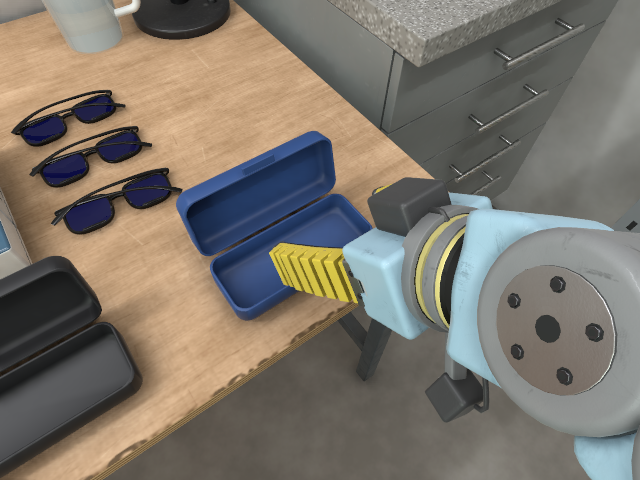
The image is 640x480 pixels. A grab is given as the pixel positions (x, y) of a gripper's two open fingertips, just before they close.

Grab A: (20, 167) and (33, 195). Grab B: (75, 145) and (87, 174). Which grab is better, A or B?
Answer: B

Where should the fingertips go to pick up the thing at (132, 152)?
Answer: [[87, 142], [97, 166]]

